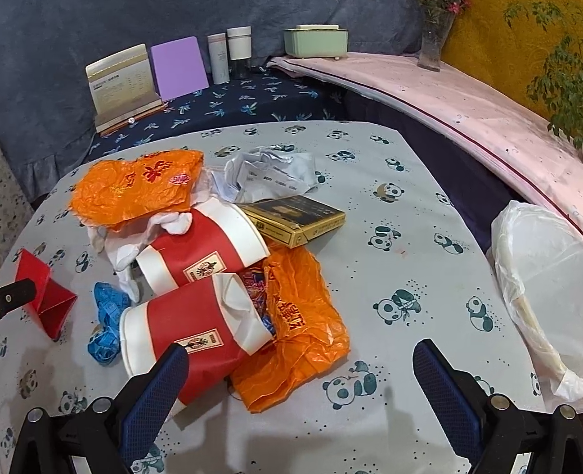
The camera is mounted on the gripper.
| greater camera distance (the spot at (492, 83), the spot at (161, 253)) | the spot at (492, 83) |
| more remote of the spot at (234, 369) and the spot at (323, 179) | the spot at (323, 179) |
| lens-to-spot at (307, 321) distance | 0.161m |
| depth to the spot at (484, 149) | 0.350m |
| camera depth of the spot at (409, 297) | 0.200m |
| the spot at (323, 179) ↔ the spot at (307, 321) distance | 0.198m |
